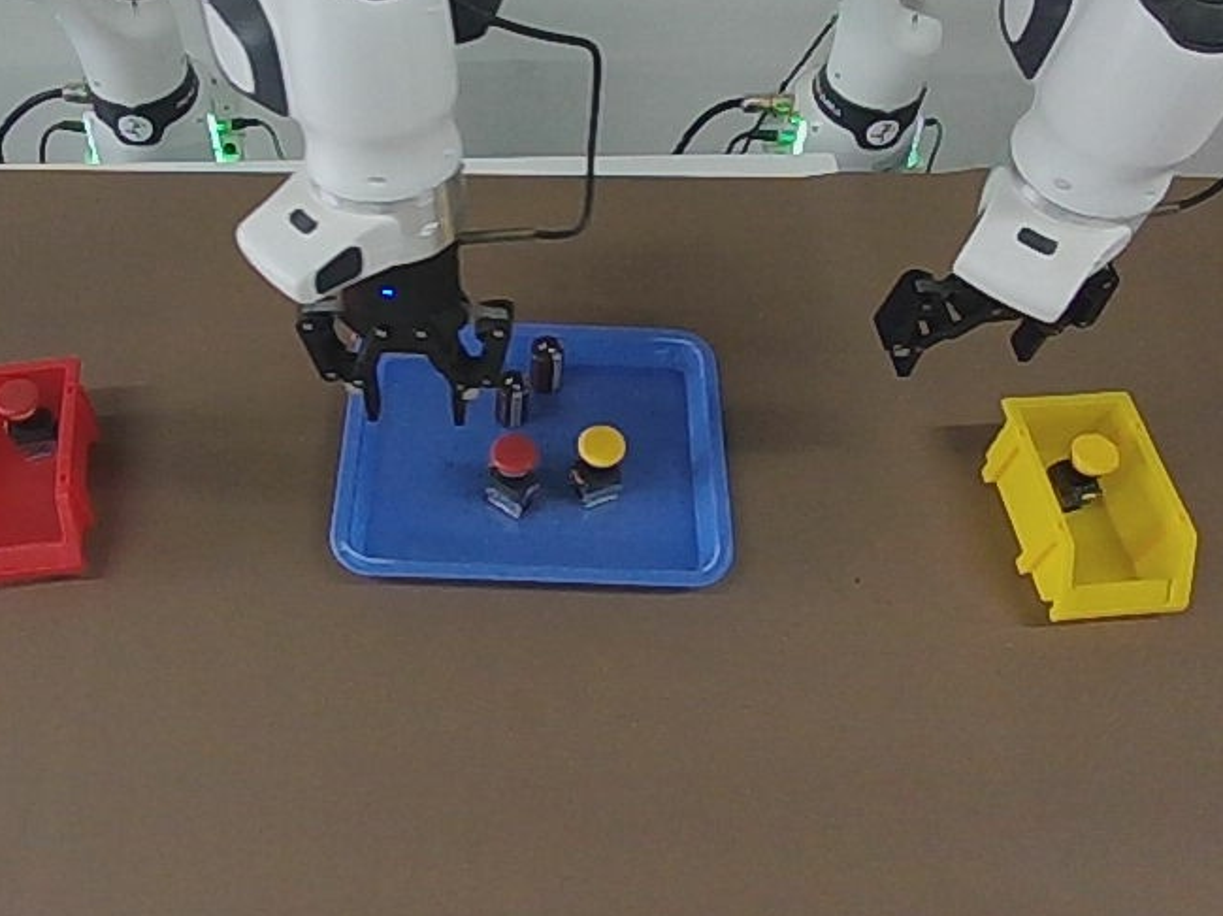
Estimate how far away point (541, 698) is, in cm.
90.5
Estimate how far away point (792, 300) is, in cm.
114.8
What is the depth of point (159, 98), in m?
1.271
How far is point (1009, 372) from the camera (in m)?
1.097
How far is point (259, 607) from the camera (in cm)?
94.4
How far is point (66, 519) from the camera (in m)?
0.930
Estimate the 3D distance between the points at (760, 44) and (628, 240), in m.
0.857
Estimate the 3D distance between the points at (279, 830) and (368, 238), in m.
0.462
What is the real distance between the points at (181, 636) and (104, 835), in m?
0.158
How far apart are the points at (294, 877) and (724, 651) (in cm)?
37.1
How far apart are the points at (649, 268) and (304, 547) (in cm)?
44.9
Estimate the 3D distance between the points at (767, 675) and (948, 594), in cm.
17.5
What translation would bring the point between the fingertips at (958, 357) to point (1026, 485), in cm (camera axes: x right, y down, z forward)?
11.1, 10.4, 13.6
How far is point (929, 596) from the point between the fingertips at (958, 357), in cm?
23.0
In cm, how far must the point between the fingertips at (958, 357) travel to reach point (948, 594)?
23.1
